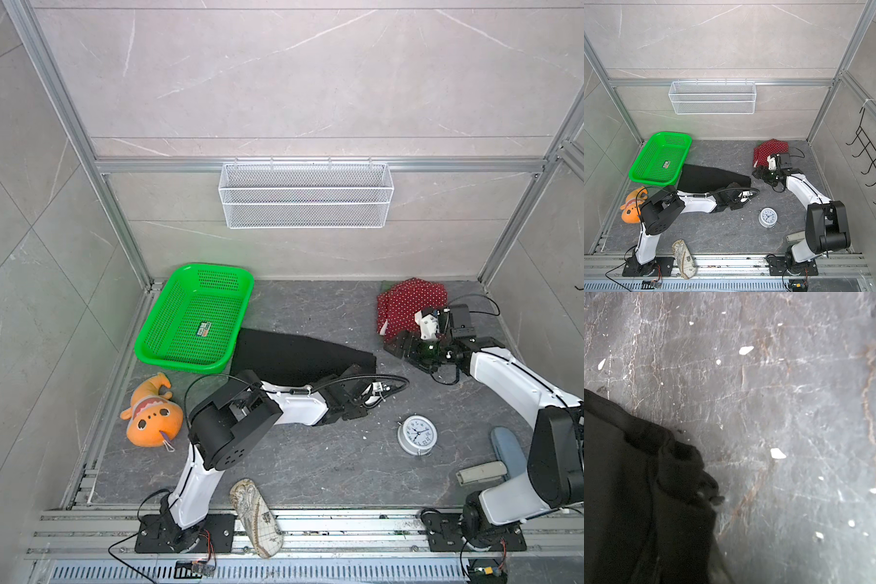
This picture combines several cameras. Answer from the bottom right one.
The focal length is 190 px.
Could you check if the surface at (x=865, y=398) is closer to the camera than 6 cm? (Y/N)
N
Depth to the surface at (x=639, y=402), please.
11.5 cm
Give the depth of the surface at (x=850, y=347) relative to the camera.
9.5 cm
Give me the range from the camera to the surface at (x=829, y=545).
9.2 cm
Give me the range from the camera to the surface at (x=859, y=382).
9.4 cm
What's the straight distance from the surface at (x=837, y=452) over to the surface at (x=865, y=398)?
2.3 cm
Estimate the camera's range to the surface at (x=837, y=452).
9.4 cm
